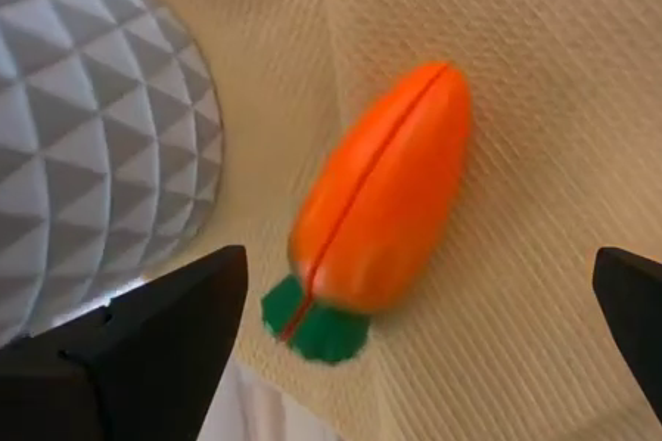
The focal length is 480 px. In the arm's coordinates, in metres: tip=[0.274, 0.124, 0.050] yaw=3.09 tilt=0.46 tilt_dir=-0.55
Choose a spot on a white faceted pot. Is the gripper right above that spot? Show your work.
White faceted pot: pixel (37, 134)
Spot straight below the gripper: (473, 224)
Error right in the image ~ -0.086 m
Error up in the image ~ 0.031 m
Image right, in the arm's axes = (cos(yaw), sin(yaw)) = (cos(3.09), sin(3.09)) = (-0.999, 0.052)
Image up, in the arm's axes = (-sin(yaw), cos(yaw)) = (-0.052, -0.999)
Move = error right * image right + error up * image up = -0.086 * (-0.999, 0.052) + 0.031 * (-0.052, -0.999) = (0.084, -0.035) m
Goal = tip + move = (0.274, 0.124) + (0.084, -0.035) = (0.358, 0.089) m
Length of the move = sqrt(0.084**2 + (-0.035)**2) = 0.091 m
Lined up (within 0.02 m)? 0.091 >= 0.02, so no
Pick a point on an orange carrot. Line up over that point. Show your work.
Orange carrot: pixel (376, 208)
Spot straight below the gripper: (473, 224)
Error right in the image ~ -0.020 m
Error up in the image ~ 0.009 m
Image right, in the arm's axes = (cos(yaw), sin(yaw)) = (cos(3.09), sin(3.09)) = (-0.999, 0.052)
Image up, in the arm's axes = (-sin(yaw), cos(yaw)) = (-0.052, -0.999)
Move = error right * image right + error up * image up = -0.020 * (-0.999, 0.052) + 0.009 * (-0.052, -0.999) = (0.020, -0.010) m
Goal = tip + move = (0.274, 0.124) + (0.020, -0.010) = (0.294, 0.114) m
Length of the move = sqrt(0.020**2 + (-0.010)**2) = 0.022 m
Already lined up (within 0.02 m)? 0.022 >= 0.02, so no
